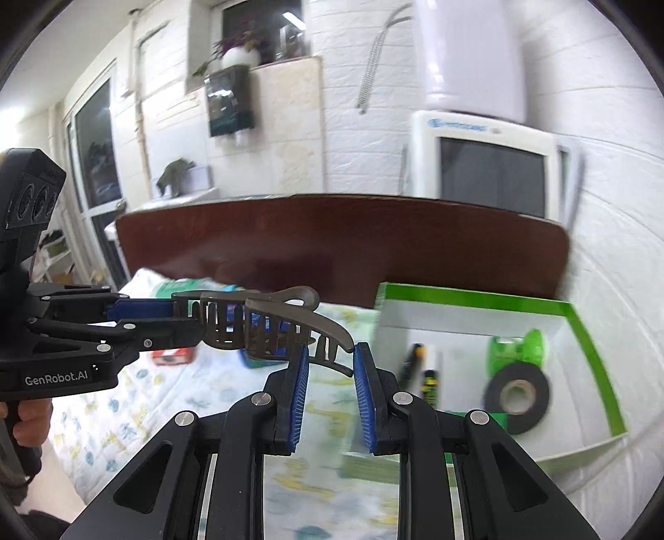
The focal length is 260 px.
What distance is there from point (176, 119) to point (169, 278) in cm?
81.0

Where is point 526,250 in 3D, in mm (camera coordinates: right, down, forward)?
(235, -40, 237)

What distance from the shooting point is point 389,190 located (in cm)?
76.7

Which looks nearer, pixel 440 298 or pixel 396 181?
pixel 440 298

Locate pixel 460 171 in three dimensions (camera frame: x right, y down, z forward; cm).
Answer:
(16.1, -13.9, 26.5)

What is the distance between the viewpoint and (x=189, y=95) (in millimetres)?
694

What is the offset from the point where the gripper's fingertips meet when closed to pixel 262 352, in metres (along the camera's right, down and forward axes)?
(-0.040, 0.002, 0.010)

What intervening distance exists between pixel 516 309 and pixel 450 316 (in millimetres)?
94

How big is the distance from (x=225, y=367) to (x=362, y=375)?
0.252m

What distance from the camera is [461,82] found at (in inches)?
9.13

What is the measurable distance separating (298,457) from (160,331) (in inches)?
6.58

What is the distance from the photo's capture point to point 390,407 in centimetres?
7.7

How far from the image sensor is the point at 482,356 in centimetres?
27.2

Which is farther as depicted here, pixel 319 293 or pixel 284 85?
pixel 284 85

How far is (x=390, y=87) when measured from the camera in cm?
58.2

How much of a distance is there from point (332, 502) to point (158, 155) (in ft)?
4.325

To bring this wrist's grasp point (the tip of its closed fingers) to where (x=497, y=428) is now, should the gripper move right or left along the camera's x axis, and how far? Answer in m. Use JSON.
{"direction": "right", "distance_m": 0.051}

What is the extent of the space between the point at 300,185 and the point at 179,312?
764 mm

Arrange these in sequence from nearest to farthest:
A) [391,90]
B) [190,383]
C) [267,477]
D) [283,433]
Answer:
[283,433] → [267,477] → [190,383] → [391,90]

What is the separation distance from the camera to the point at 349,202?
28.0cm

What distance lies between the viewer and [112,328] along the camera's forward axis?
9.1cm

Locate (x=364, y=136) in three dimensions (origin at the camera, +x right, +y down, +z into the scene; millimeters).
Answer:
(108, -456, 692)

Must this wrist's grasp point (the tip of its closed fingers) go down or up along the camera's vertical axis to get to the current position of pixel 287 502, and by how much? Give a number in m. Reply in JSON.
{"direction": "down", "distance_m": 0.148}

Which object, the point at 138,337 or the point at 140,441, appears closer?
the point at 138,337

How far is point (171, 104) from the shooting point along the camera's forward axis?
0.727m

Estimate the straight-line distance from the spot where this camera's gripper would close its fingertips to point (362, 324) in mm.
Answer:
219

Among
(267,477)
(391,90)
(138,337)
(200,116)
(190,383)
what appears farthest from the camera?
(200,116)
